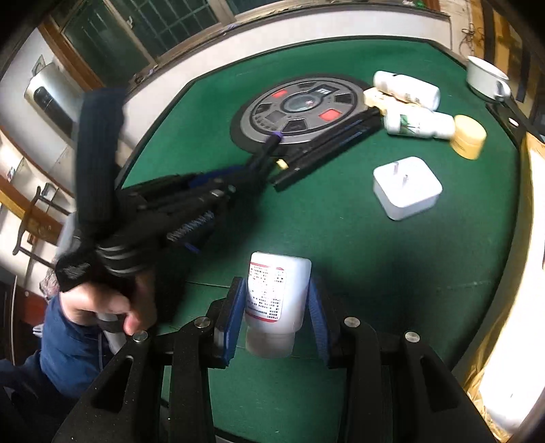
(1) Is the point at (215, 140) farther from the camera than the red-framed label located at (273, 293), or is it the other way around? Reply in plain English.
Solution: the point at (215, 140)
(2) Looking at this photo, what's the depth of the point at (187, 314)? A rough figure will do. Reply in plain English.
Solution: About 7 inches from the camera.
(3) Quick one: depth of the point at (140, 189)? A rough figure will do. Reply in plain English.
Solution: Looks like 6 inches.
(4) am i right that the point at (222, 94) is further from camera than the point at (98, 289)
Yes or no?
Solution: yes
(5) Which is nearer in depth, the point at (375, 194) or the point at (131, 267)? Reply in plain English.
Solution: The point at (131, 267) sits closer.
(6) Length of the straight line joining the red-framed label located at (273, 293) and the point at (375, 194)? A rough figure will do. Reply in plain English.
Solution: Roughly 5 inches in a straight line.
